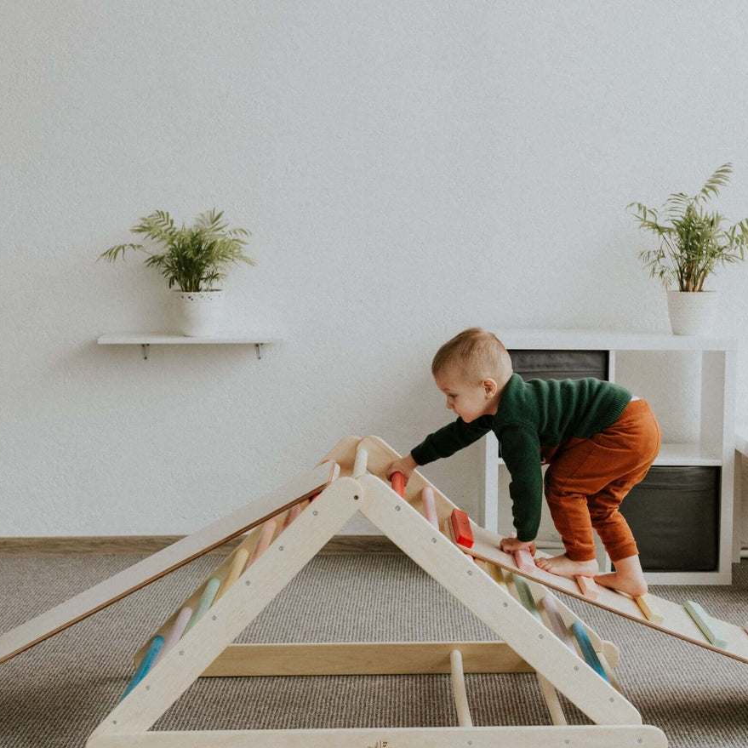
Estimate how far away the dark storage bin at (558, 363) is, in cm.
326.6
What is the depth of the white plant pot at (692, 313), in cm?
337.3
